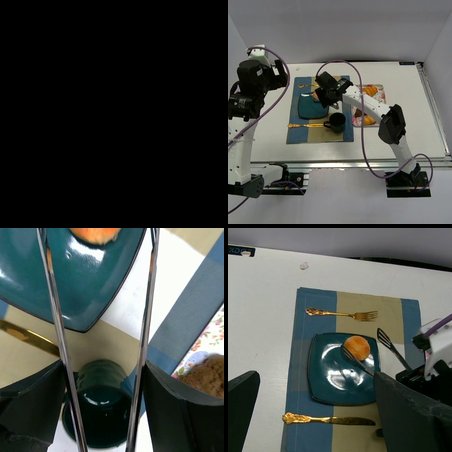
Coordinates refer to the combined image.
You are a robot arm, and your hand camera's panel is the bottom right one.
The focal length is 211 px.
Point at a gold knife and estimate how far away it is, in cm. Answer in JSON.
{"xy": [327, 420], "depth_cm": 50.4}
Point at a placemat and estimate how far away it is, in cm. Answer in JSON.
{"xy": [300, 329], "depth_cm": 56.8}
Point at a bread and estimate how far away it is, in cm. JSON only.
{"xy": [357, 346], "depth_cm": 52.2}
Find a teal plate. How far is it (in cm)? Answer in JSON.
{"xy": [327, 377], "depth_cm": 51.5}
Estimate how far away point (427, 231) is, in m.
0.586
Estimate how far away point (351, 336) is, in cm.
55.4
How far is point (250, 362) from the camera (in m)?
0.528
